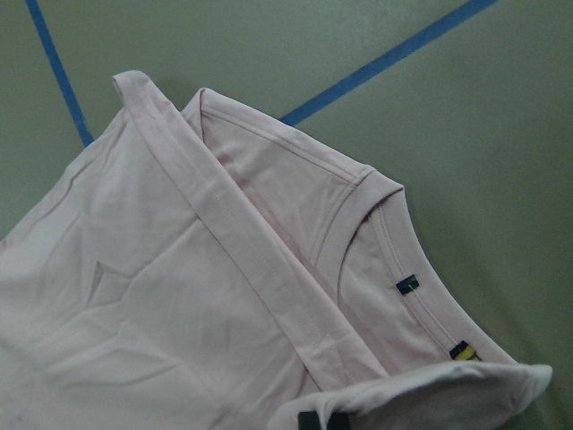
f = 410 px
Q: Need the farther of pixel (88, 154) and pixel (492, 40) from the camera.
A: pixel (88, 154)
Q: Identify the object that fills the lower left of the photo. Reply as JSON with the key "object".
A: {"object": "shirt"}
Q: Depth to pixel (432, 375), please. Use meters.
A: 0.186 meters
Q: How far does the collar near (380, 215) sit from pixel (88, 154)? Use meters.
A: 0.230 meters
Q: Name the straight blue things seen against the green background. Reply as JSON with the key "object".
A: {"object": "lines"}
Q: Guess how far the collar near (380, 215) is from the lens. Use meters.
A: 0.262 meters
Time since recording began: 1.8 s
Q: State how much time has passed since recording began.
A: 1.8 s
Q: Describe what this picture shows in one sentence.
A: A pale pink garment lies loosely folded on a dull green surface marked with blue lines.
